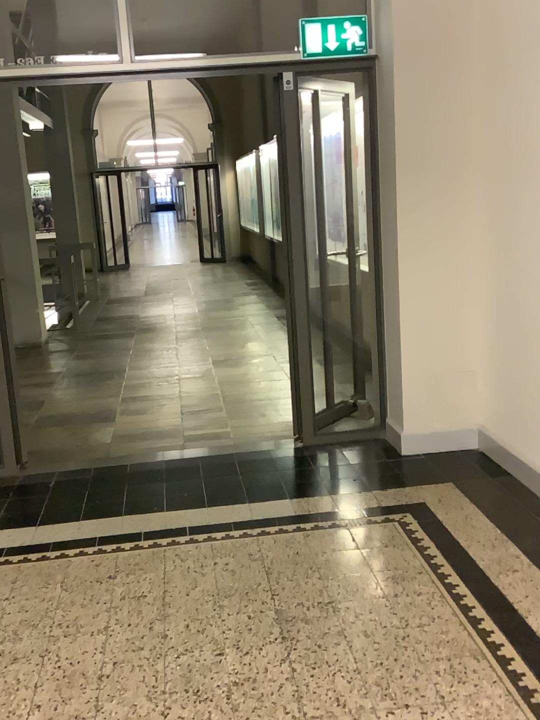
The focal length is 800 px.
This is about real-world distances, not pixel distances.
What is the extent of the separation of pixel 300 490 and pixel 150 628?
138 centimetres

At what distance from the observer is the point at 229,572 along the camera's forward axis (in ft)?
10.5

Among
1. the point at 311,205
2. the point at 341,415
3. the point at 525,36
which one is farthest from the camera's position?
the point at 341,415

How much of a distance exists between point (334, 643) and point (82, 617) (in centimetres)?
92

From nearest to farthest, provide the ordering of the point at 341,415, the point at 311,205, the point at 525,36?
the point at 525,36 < the point at 311,205 < the point at 341,415

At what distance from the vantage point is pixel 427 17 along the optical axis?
4.03 m

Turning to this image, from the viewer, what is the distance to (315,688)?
2.43 meters

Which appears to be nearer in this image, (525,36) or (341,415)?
(525,36)

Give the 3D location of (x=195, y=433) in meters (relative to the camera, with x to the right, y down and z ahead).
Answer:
(-0.46, 0.45, 4.91)

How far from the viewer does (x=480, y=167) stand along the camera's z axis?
13.5ft

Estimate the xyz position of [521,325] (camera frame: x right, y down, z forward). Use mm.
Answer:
(1199, -168, 3846)

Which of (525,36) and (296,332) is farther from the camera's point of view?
(296,332)

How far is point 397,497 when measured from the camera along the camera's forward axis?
3834 millimetres

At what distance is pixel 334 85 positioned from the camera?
4.66m

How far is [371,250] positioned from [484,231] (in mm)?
732

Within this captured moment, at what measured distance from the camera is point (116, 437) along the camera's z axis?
193 inches

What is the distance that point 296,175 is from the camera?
14.7 feet

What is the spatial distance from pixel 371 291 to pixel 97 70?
203 centimetres

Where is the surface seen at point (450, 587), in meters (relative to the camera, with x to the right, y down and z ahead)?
(0.66, 0.83, 2.98)

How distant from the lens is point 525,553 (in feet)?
10.5

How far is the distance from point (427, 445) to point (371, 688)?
219 centimetres

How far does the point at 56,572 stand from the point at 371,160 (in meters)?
2.76
